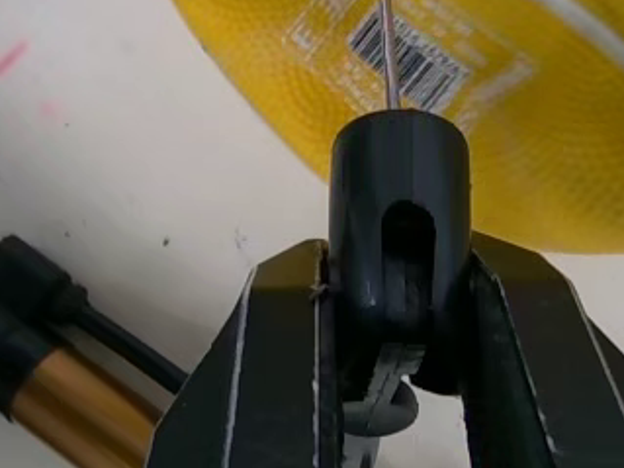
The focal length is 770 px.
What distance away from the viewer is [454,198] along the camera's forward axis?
0.284 ft

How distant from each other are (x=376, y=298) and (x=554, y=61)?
9.2cm

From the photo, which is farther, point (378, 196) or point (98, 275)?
point (98, 275)

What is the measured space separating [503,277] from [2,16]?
22.1 cm

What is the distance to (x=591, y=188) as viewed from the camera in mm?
154

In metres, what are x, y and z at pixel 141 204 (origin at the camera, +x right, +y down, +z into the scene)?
(-0.054, -0.009, 0.246)

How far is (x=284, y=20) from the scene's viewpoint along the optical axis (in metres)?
0.167

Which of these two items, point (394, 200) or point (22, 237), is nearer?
point (394, 200)

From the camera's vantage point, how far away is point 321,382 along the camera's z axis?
7.0 centimetres

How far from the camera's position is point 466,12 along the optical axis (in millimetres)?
159

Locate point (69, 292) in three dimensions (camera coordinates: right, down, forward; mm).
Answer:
(-75, 18, 238)

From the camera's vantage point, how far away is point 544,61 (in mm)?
155

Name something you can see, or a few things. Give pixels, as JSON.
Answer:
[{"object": "barcode label", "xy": [407, 44]}]

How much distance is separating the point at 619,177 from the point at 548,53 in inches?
1.12

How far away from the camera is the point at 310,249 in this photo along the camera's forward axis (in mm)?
97

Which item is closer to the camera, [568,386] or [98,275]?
[568,386]

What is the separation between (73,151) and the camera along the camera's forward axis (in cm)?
24.9
